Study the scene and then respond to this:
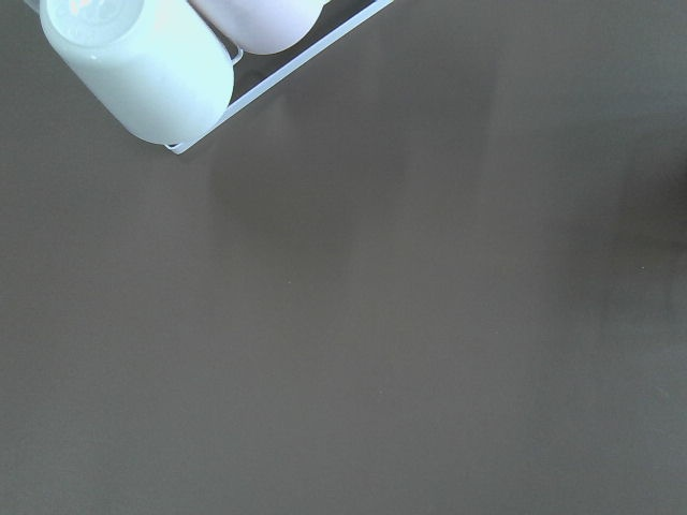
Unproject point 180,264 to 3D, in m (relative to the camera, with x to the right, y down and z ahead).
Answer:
(-0.121, 0.003, 0.369)

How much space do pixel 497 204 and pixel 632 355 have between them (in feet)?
0.48

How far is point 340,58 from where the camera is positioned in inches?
14.74

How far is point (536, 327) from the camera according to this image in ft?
1.19

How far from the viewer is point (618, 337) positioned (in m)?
0.36

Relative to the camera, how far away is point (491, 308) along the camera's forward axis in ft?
1.19

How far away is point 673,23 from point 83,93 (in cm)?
44.7

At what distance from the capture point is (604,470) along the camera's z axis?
35.7 centimetres

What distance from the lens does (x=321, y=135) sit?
37.2cm

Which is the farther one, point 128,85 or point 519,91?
point 519,91

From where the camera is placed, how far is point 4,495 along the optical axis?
0.36 m

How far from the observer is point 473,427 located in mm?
360

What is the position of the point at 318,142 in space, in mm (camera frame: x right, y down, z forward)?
(-19, -88, 372)

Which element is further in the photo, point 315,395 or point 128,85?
point 315,395

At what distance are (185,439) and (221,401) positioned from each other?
38 millimetres

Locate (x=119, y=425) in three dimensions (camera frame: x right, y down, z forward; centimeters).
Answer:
(-16.4, 12.1, 36.4)

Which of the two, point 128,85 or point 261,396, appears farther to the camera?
point 261,396

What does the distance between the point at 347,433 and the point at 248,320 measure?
0.11 meters

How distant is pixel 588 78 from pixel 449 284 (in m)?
0.19

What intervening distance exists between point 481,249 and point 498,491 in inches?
6.87

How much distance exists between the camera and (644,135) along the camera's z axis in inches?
14.47
